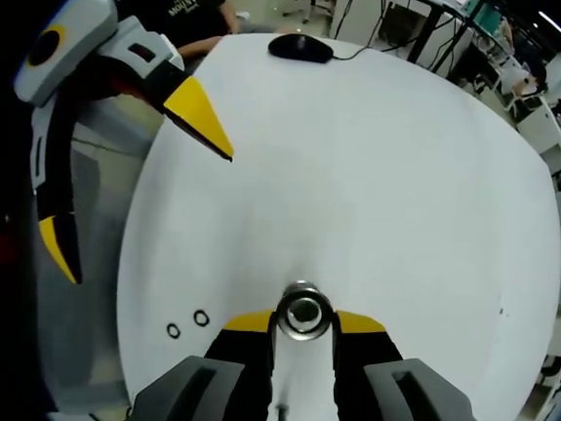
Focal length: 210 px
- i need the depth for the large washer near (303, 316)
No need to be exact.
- 12 cm
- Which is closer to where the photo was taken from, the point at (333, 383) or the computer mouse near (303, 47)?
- the point at (333, 383)
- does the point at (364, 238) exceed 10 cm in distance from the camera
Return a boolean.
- true
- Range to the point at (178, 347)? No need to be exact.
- 18 cm
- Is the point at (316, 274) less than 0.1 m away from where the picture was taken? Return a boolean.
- false
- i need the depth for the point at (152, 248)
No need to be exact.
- 21 cm
